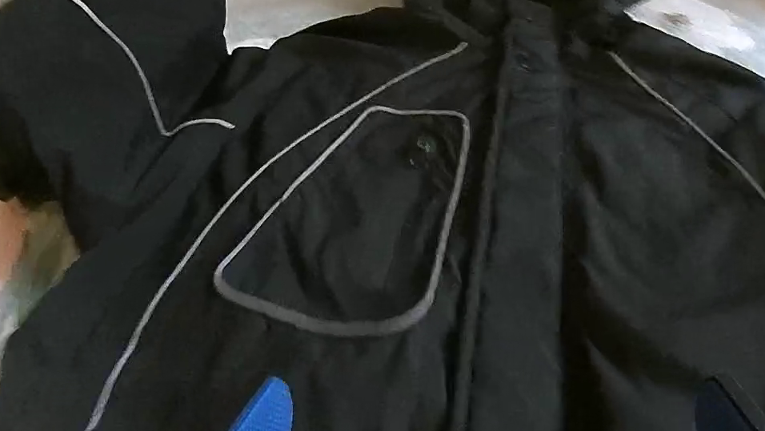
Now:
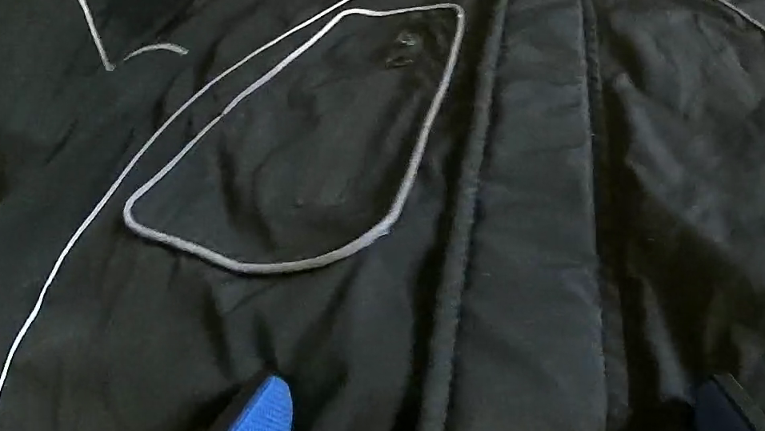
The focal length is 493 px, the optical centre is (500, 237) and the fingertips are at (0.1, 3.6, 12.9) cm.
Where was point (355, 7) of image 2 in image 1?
[379, 104]
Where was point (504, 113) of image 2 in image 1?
[500, 221]
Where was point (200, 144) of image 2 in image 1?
[268, 224]
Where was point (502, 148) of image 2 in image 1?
[498, 250]
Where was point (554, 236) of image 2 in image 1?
[532, 321]
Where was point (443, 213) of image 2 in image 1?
[460, 302]
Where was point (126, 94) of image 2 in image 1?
[186, 162]
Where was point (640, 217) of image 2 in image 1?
[590, 308]
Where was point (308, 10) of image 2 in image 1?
[337, 98]
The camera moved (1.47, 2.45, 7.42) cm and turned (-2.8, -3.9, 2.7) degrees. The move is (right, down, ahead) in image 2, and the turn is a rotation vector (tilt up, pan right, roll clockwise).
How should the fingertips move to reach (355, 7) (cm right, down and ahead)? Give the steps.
In image 1: (379, 104)
Lens distortion: too large to triangulate
Depth by eye ~ 23.9 cm
Right of the camera ~ -7.9 cm
Down from the camera ~ -12.5 cm
Offset = (right, down, depth) - fingertips = (-7.9, -12.5, 23.9) - (0.1, 3.6, 12.9) = (-8.0, -16.1, 11.0) cm
Between the fingers? no
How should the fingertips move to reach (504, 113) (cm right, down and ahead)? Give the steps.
In image 1: (500, 221)
Lens distortion: small
With the camera's turn undone = (500, 221) rotated by (2.8, 3.9, -2.7) degrees = (532, 196)
Disparity in y = 196 - 113 = 83 px
Pixels from centre = 196 - 237 = -41 px
Depth = (focal length * move down - pixels from centre * move ahead) / disparity = (493 * 2.45 - (-41) * 7.42) / 83 = (1207.85 - (-304.22)) / 83 = 1512.07 / 83 = 18.2 cm
Right of the camera = (x - centre x) * depth / focal length = (504 - 500) * 18.2 / 493 = 0.1 cm
Down from the camera = (y - centre y) * depth / focal length = (113 - 237) * 18.2 / 493 = -4.6 cm
Offset = (right, down, depth) - fingertips = (0.1, -4.6, 18.2) - (0.1, 3.6, 12.9) = (0.0, -8.2, 5.3) cm
Between the fingers? no
